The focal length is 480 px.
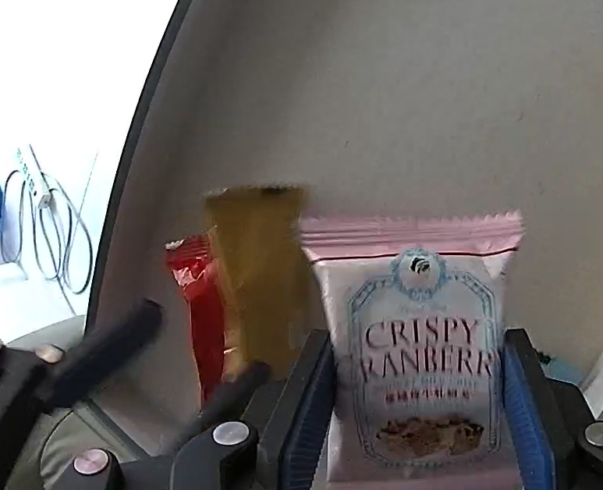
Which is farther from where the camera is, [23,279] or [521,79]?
[23,279]

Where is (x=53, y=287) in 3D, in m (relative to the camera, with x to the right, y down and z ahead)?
(-0.730, 0.128, 1.265)

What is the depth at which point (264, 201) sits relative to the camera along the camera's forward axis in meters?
0.181

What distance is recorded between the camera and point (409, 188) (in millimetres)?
176

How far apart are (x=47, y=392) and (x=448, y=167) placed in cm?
16.5

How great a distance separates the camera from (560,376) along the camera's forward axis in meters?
0.151

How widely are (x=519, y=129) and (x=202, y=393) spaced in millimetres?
172

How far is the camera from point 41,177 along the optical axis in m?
1.225

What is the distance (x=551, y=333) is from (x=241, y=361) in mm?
118

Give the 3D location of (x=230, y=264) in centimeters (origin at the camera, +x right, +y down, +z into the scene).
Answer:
(-2.6, 0.7, 17.7)

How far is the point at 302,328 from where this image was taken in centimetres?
18.8

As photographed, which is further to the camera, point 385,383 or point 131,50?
point 131,50

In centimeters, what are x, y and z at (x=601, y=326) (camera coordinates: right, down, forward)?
(10.8, 3.2, 15.0)

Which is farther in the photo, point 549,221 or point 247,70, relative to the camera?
point 247,70

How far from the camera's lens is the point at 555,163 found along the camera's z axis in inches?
5.90

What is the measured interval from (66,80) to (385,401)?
1311mm

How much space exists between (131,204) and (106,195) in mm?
960

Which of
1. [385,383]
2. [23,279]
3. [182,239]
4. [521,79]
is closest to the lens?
[385,383]

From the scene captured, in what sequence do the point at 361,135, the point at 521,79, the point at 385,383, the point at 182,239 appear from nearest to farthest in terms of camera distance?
the point at 385,383 → the point at 521,79 → the point at 361,135 → the point at 182,239

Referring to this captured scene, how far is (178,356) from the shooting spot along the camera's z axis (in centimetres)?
24.4

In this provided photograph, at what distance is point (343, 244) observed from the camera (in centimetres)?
11.2

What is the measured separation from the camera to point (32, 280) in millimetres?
1328

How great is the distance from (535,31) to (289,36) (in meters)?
0.100
